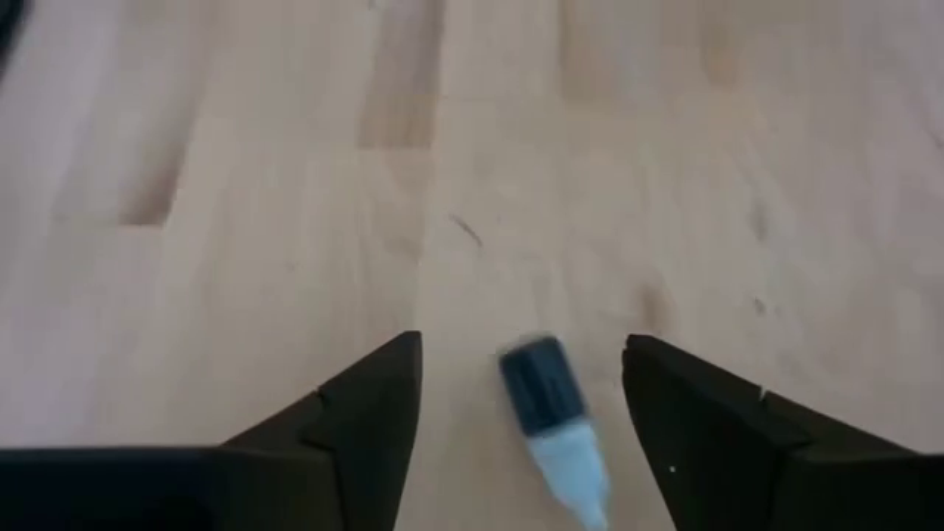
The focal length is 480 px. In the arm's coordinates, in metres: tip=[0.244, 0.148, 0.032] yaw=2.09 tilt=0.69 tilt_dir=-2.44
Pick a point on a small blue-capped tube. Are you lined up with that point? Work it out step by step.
Small blue-capped tube: pixel (549, 428)
Going straight down, the gripper lands at: (525, 362)
Gap right in the picture ≈ 0.006 m
Gap up in the picture ≈ -0.017 m
Picture right, in the arm's axes = (cos(yaw), sin(yaw)) = (cos(2.09), sin(2.09)) = (-0.496, 0.868)
Picture up, in the arm's axes = (-sin(yaw), cos(yaw)) = (-0.868, -0.496)
Move = gap right × picture right + gap up × picture up = 0.006 × (-0.496, 0.868) + (-0.017) × (-0.868, -0.496) = (0.012, 0.014) m
New position = tip + move = (0.244, 0.148) + (0.012, 0.014) = (0.256, 0.162) m
Length of the move = √(0.012² + 0.014²) = 0.018 m
Lined up (within 0.02 m)? 0.018 < 0.02, so yes
